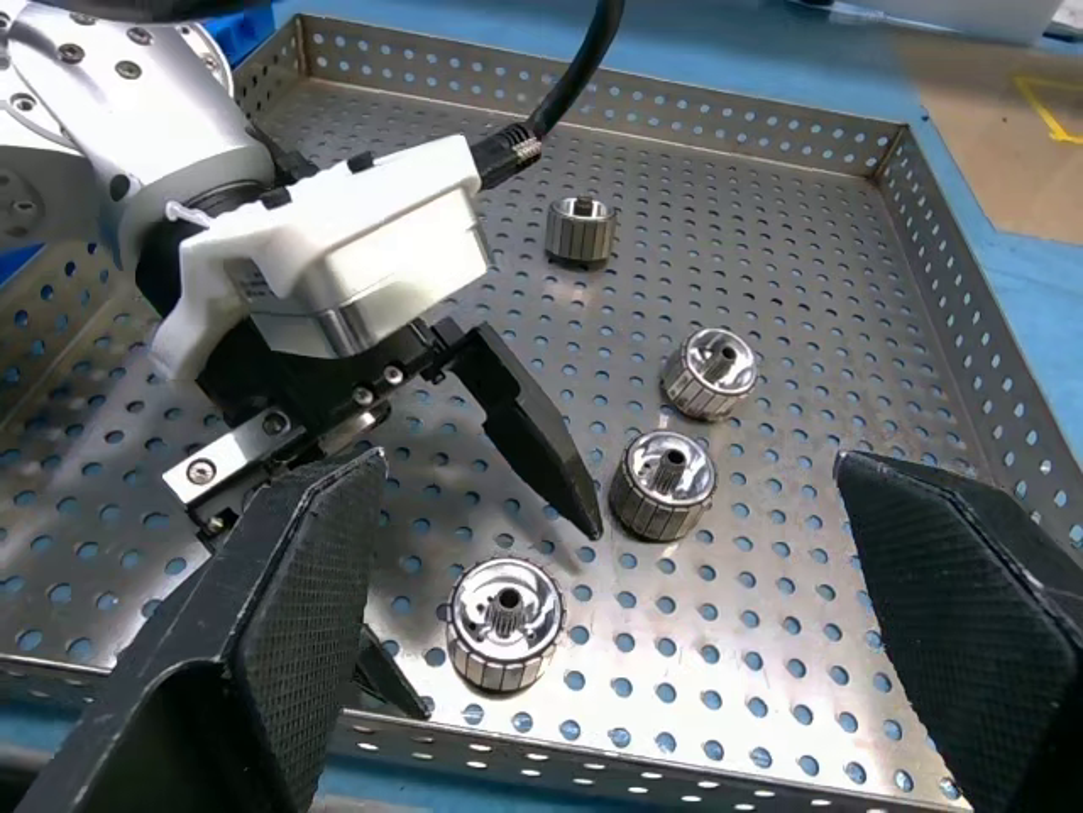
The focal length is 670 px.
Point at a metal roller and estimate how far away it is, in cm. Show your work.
Pixel: (664, 481)
Edges: (639, 535), (687, 438)
Size in the image = √((687 - 639)² + (535 - 438)²) = 108 px
Actual size ≈ 3.9 cm
Distance = focal length × actual size / size in the image = 670 × 3.9 / 108 = 24.2 cm
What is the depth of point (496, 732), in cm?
17.5
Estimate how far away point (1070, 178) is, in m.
0.47
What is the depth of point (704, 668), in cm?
21.5
